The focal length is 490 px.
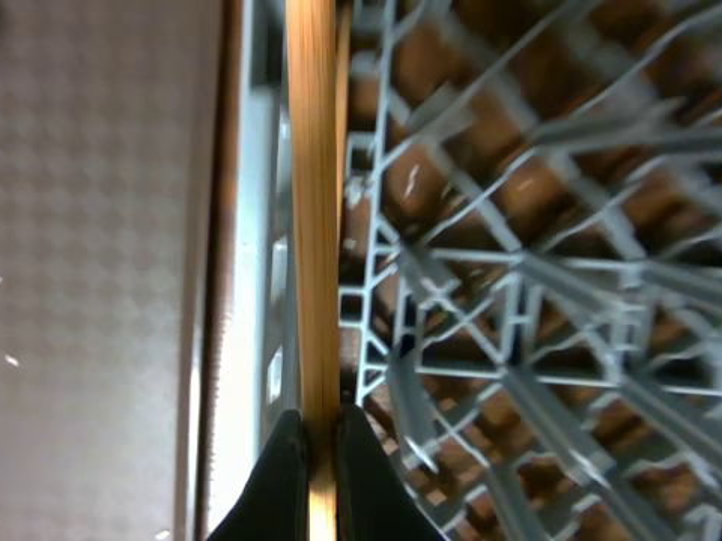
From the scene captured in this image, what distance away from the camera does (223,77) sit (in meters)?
0.219

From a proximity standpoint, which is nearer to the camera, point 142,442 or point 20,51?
point 20,51

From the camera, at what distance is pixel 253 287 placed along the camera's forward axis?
0.138 m

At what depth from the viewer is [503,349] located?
23.1 cm

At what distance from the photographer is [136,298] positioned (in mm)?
237

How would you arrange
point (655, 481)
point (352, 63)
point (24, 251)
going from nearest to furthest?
point (352, 63) → point (24, 251) → point (655, 481)

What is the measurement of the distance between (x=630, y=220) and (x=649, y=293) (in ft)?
0.112

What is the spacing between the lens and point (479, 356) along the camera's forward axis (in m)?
0.237

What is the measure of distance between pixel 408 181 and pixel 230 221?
8.6cm

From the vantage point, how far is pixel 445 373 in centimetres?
23.3

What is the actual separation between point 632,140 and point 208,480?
0.264 m

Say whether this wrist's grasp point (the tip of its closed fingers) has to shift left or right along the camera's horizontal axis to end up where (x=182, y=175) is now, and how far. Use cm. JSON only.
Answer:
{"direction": "left", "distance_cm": 7.7}

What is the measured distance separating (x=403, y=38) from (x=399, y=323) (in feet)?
0.411

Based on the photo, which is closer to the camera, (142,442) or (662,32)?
(662,32)

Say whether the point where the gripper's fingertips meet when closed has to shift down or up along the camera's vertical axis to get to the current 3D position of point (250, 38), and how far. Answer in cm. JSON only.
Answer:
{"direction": "up", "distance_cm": 9.6}

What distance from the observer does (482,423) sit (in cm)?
24.9

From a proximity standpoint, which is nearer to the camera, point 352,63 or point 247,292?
point 247,292

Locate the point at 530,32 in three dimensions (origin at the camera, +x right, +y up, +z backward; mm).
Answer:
(70, 99, -207)

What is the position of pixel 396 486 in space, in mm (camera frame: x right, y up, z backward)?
(5, -30, -70)

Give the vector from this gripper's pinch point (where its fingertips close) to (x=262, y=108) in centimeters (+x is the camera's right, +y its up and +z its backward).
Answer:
(-1.9, 7.8, -3.5)

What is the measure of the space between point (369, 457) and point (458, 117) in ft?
0.579

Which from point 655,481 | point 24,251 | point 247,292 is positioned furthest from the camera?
point 655,481

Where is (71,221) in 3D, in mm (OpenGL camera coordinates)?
(-143, 24, -229)

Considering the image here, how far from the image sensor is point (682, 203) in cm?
22.5

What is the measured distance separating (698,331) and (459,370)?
4.19 inches

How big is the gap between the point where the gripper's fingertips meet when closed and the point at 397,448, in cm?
16.9

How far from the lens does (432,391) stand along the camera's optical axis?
0.795 ft
